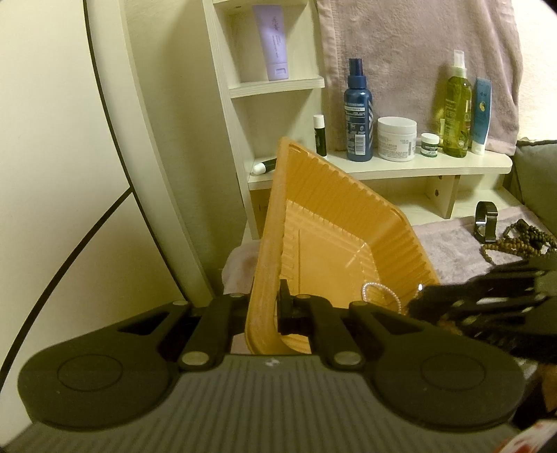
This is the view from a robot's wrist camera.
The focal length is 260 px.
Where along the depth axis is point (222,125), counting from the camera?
About 42.2 centimeters from the camera.
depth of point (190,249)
Its depth is about 51.9 centimeters.
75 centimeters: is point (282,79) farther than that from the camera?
No
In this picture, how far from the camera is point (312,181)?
32.5 centimeters from the camera.
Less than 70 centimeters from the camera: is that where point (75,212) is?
Yes
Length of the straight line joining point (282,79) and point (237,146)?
Straight line: 11.4 centimeters.
